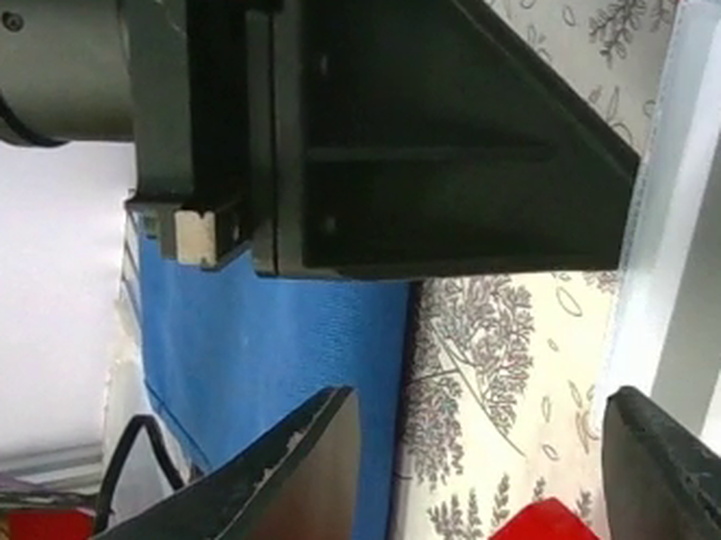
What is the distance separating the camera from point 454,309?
0.962 ft

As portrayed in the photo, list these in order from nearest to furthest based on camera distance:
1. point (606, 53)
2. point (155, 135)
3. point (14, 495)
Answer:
1. point (155, 135)
2. point (606, 53)
3. point (14, 495)

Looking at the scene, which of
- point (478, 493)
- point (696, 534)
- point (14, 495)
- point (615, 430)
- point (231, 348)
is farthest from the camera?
point (14, 495)

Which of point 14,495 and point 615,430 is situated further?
point 14,495

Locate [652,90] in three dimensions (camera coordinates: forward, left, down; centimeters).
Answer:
(20.7, -6.6, -4.1)

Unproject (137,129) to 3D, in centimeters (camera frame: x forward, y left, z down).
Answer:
(16.4, 3.7, -2.4)

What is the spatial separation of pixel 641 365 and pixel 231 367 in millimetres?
234

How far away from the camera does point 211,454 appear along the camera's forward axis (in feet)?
1.455

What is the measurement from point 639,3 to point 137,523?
0.167 metres

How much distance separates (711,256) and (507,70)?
0.056 m

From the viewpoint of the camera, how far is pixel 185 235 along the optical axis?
6.34 inches

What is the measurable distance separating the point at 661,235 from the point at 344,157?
0.072 metres

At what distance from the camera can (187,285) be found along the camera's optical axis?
460mm

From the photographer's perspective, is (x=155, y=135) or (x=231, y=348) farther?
(x=231, y=348)

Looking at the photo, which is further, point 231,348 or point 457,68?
point 231,348

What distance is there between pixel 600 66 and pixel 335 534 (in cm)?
14.2

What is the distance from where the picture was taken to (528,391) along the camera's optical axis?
0.855 ft

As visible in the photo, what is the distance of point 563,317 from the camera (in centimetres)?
24.3

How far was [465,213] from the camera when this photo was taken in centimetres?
18.3

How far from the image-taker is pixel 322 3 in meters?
0.171

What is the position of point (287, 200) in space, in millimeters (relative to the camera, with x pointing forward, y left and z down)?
(174, 12, -13)

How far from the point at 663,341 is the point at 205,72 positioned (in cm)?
11.0

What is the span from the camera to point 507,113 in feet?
0.582
